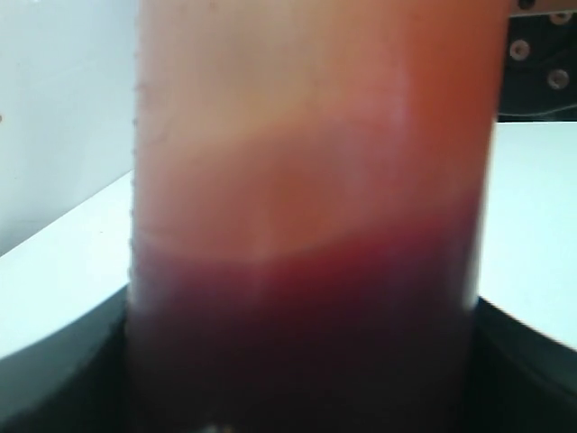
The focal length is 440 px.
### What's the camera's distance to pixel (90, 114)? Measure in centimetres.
Approx. 62.1 cm.

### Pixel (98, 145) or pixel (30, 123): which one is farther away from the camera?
Pixel (98, 145).

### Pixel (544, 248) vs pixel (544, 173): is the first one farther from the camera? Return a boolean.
False

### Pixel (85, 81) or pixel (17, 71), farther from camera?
Pixel (85, 81).

